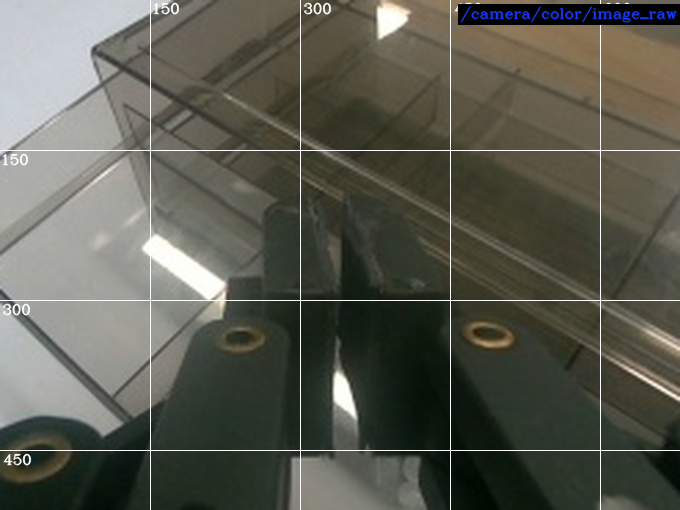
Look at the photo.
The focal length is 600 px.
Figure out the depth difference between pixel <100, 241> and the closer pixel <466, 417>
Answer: The offset in depth of pixel <100, 241> relative to pixel <466, 417> is 7.6 in.
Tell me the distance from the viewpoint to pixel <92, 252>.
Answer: The z-distance from the camera to pixel <92, 252> is 10.1 in.
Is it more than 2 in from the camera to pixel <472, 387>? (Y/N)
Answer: Y.
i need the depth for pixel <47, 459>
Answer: From where the picture was taken, pixel <47, 459> is about 2.3 in away.
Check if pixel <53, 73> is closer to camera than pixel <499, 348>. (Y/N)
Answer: N.
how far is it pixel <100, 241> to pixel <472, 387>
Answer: A straight line from pixel <100, 241> to pixel <472, 387> would be 9.1 in long.
